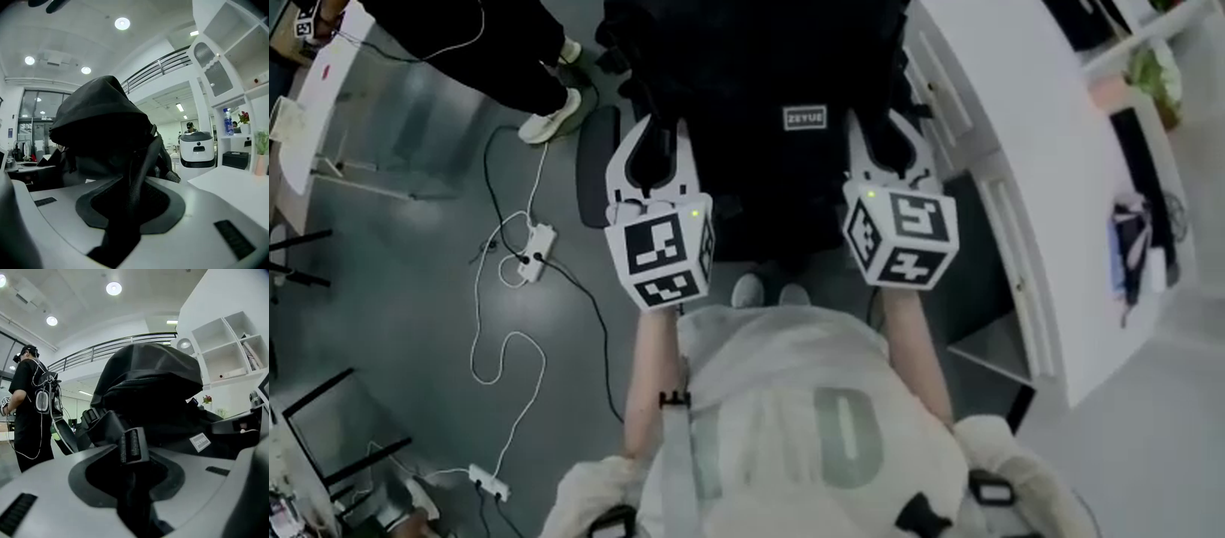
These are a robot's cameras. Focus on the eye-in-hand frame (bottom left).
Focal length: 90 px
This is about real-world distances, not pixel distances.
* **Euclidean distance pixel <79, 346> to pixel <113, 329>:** 1.67 m
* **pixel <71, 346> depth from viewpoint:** 2.96 m
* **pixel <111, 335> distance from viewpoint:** 2.82 m
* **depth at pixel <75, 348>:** 2.91 m
